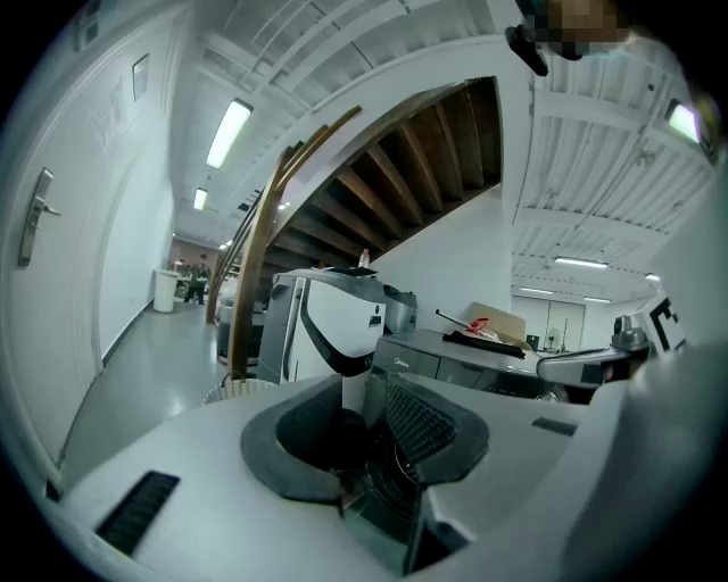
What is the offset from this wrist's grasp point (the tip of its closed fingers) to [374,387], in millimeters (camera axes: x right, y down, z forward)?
(23, 258, 394)

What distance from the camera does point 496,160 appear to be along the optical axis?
1.242m

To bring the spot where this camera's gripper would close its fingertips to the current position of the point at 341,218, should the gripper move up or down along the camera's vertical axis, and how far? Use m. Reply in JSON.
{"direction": "up", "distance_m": 0.697}

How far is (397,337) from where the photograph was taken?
0.567 metres

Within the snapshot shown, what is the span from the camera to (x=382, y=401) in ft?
1.561

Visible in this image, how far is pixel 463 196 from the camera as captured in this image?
1.663 meters

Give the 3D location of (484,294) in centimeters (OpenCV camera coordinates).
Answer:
(122.4, 5.4, 156.2)

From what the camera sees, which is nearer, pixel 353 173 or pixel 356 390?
pixel 356 390

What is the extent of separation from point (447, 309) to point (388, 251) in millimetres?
1001

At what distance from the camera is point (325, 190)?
1.266 m

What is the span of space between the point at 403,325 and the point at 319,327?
2.852ft

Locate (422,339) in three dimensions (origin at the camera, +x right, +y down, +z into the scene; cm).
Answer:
(21.6, 18.7, 61.2)

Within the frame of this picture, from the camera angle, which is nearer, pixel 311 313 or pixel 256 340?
pixel 311 313

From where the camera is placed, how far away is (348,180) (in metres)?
1.154

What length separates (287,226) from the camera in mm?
1318

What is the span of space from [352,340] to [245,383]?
2.119ft

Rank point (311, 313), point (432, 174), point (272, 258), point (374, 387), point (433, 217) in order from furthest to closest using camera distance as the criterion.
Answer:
1. point (433, 217)
2. point (272, 258)
3. point (432, 174)
4. point (311, 313)
5. point (374, 387)

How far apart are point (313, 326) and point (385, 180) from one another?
123.5 cm

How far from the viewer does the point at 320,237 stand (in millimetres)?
1582

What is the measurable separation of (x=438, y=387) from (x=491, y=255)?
2.004 m

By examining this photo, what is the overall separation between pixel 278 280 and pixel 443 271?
1.607m

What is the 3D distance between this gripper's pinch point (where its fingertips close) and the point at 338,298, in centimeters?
70.1

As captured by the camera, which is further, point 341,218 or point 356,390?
point 341,218

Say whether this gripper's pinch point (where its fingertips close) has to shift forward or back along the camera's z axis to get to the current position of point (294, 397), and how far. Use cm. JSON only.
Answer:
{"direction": "back", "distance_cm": 3.5}

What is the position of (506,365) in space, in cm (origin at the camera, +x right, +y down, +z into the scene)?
(37.8, 20.3, 35.9)

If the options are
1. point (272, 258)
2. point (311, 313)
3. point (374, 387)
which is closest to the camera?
point (374, 387)

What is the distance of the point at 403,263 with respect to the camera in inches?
79.61
